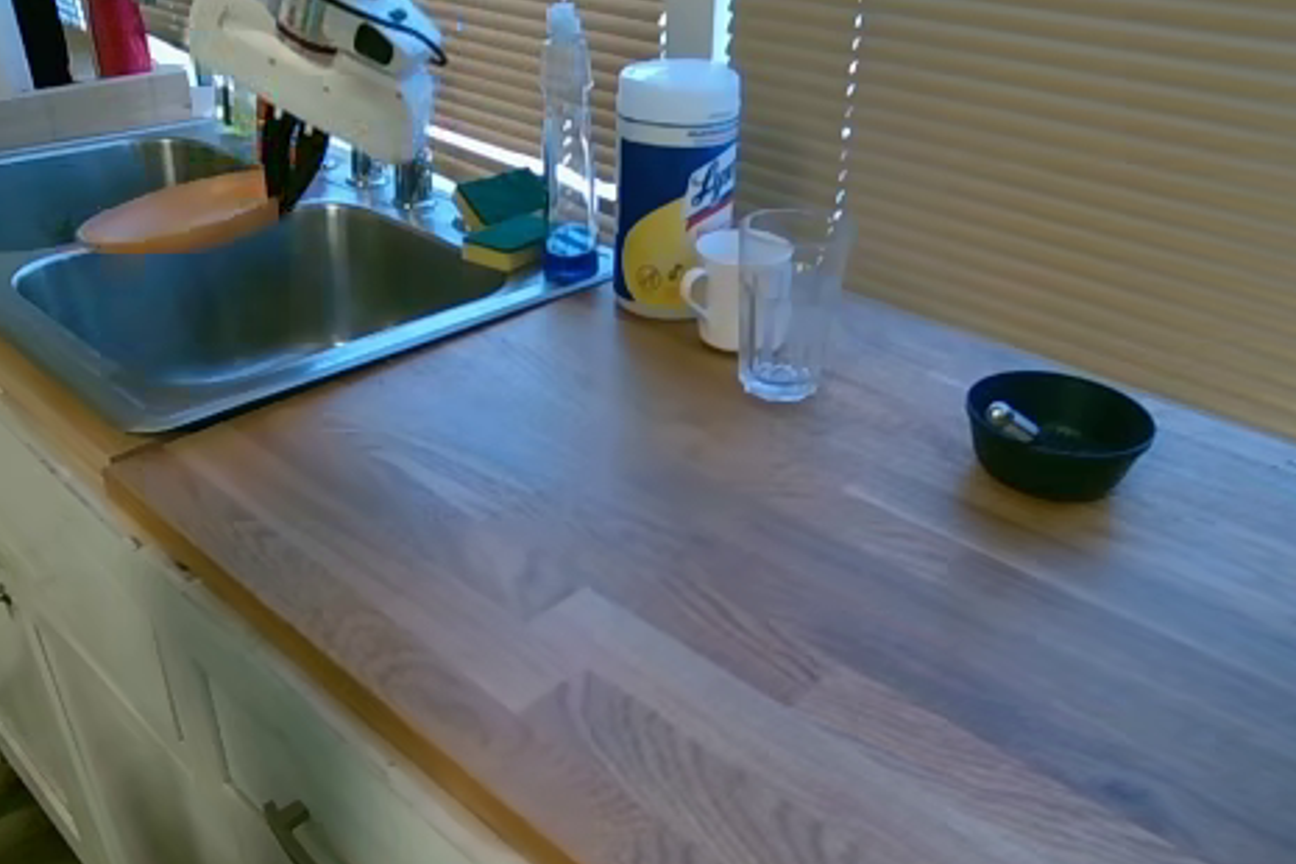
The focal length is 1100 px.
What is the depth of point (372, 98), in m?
0.834
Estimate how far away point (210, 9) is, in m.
0.833
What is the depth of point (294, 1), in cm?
78.0
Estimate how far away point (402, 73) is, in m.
0.798
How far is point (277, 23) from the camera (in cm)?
82.4
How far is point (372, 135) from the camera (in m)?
0.848
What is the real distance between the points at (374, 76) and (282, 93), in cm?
9.0
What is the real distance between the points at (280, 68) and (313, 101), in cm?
3.4
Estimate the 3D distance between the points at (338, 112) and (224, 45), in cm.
10.2
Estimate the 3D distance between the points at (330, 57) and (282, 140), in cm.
9.5
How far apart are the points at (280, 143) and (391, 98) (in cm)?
12.0
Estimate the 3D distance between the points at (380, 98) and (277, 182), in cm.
13.3
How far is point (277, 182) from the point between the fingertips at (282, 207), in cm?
2.9
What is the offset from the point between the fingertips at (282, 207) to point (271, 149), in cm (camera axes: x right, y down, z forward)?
0.2, -3.7, -4.1
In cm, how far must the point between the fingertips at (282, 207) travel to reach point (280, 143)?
6.3
